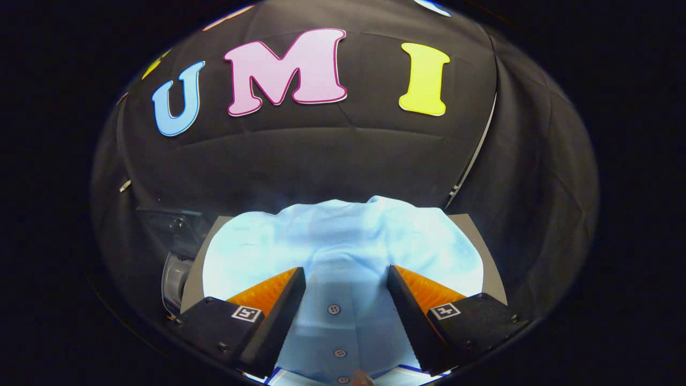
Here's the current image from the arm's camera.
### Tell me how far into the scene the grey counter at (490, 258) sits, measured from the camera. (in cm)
13.9 cm

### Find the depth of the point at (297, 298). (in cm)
10.7 cm

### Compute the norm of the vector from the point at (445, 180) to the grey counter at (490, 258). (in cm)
54.3 cm

